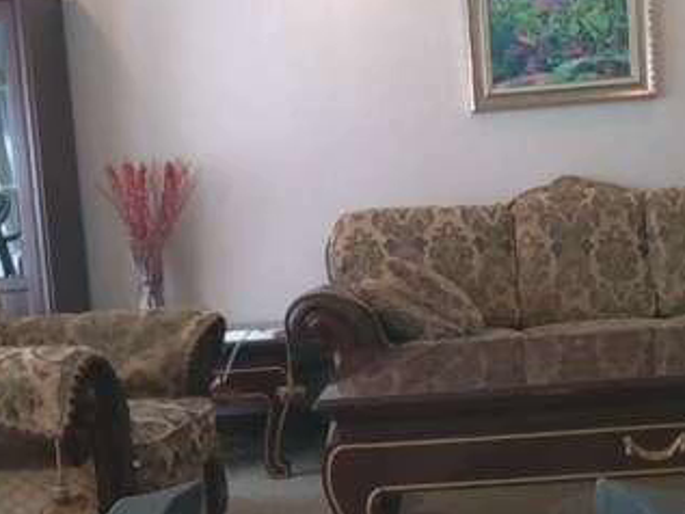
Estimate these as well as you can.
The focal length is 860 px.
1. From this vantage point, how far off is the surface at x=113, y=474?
The camera is separated from the surface at x=113, y=474 by 5 ft.
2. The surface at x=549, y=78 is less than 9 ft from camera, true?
No
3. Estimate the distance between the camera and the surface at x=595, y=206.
From where the picture was taken, the surface at x=595, y=206 is about 11 ft away.
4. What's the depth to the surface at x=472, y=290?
In this image, the depth of the surface at x=472, y=290 is roughly 11 ft.
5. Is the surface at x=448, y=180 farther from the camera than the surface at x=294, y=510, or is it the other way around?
In this photo, of the surface at x=448, y=180 and the surface at x=294, y=510, the more distant one is the surface at x=448, y=180.
